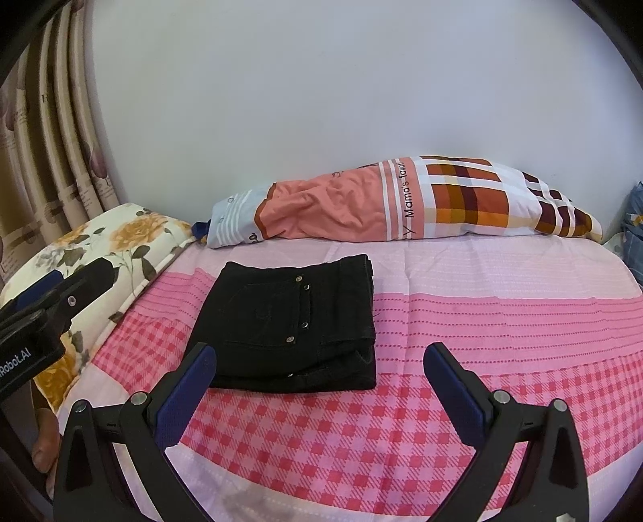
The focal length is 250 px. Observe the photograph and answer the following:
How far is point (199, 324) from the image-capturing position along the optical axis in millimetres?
323

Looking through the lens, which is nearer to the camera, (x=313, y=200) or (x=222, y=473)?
(x=222, y=473)

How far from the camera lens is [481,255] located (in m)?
0.39

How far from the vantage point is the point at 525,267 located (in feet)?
1.10

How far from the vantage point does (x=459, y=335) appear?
276 mm

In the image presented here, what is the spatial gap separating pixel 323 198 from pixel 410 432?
429mm

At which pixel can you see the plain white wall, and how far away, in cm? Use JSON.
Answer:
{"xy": [322, 100], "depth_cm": 46.9}

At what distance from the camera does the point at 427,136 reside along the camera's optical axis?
466 millimetres

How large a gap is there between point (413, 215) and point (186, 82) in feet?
2.29

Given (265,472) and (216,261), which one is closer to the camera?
(265,472)

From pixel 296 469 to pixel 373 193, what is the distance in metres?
0.46

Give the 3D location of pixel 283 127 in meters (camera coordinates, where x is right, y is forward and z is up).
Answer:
(-0.089, 0.527, 0.357)

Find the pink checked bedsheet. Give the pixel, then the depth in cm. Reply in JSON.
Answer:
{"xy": [402, 434], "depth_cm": 19.9}

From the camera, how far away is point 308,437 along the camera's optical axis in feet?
0.71

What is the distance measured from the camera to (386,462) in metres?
0.18

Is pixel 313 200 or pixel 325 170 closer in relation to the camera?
pixel 313 200

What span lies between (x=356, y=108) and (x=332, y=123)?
0.221 ft

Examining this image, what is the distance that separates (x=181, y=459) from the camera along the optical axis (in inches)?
7.56

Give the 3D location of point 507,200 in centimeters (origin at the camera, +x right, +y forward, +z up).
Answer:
(37.5, 37.4, 14.6)

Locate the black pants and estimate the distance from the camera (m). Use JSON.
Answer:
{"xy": [295, 325], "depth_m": 0.293}
